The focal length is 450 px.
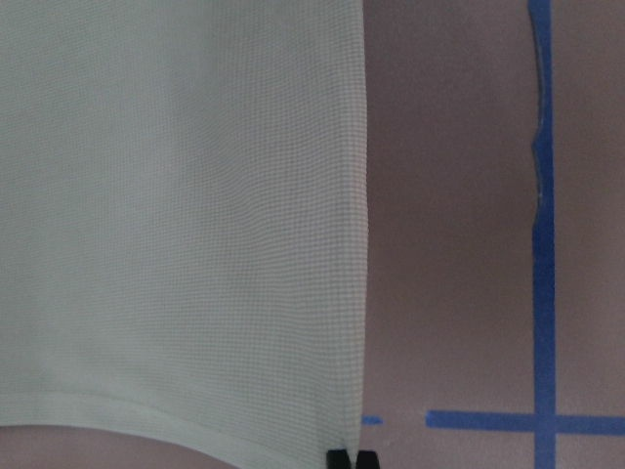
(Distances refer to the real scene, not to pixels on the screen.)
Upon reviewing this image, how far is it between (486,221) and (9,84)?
28.4cm

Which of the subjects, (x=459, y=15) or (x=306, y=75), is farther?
(x=459, y=15)

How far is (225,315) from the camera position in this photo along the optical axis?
21.8cm

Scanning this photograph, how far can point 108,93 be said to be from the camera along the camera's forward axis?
0.256 meters

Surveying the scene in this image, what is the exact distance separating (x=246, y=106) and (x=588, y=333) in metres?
0.197

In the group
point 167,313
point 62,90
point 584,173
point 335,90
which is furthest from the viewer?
point 62,90

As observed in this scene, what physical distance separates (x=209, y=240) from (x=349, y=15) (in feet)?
0.403

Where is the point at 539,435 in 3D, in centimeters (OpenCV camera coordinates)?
(11.4, 10.2, 22.7)

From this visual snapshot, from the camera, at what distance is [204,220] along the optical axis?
231mm

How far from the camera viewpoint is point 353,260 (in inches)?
6.85

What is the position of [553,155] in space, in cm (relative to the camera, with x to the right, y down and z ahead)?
(11.4, -3.7, 21.4)

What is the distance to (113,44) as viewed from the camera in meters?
0.252

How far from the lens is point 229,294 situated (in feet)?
0.717

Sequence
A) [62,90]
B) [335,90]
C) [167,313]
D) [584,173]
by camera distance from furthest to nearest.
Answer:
[62,90] → [167,313] → [584,173] → [335,90]

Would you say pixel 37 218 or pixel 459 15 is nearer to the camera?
pixel 459 15

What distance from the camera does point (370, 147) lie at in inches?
9.16

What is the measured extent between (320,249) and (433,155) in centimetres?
8.6

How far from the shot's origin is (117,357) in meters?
0.253

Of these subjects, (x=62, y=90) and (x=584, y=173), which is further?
(x=62, y=90)

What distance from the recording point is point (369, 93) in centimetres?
23.0

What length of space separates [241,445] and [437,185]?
156 millimetres

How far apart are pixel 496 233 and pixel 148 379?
0.197 m

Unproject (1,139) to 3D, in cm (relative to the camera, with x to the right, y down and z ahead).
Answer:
(-19.0, -5.7, 27.3)
